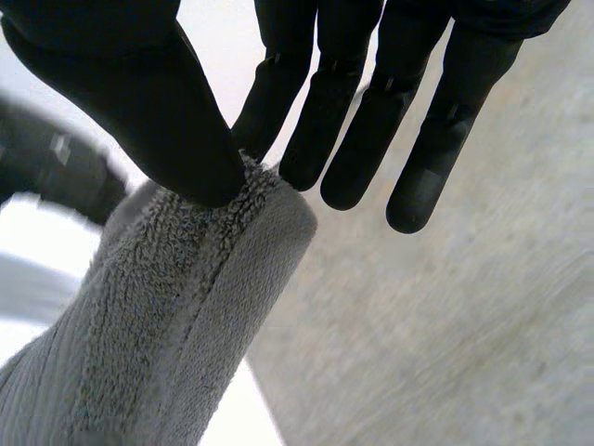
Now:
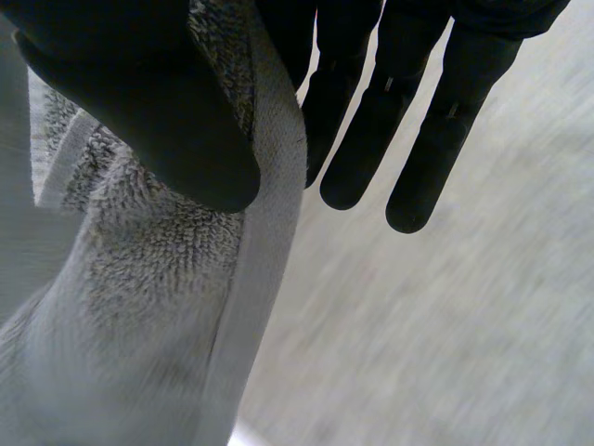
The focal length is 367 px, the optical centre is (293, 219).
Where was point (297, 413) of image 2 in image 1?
out of view
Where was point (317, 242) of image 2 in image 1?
[455, 419]
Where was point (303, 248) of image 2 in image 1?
[438, 417]
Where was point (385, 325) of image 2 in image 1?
out of view
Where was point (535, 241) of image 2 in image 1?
out of view
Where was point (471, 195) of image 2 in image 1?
out of view
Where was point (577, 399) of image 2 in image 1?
out of view
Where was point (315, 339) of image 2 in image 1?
out of view
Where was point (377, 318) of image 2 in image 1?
out of view
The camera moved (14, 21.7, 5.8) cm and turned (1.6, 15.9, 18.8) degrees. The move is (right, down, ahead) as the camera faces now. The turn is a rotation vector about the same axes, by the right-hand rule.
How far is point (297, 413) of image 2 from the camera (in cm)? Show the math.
In image 1: out of view, so can't triangulate
Estimated depth ~ 49.5 cm
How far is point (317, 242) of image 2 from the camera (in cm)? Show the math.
In image 1: (455, 419)
Lens distortion: small
With the camera's turn undone = (455, 419) rotated by (-1.6, -15.9, -18.8) degrees = (398, 370)
Parallax in y = 370 - 242 = 128 px
Pixels from centre = 370 - 219 = 151 px
Depth = (focal length * move down - pixels from centre * move ahead) / parallax = (367 * 21.7 - 151 * 5.8) / 128 = (7963.9 - 875.8) / 128 = 7088.1 / 128 = 55.4 cm
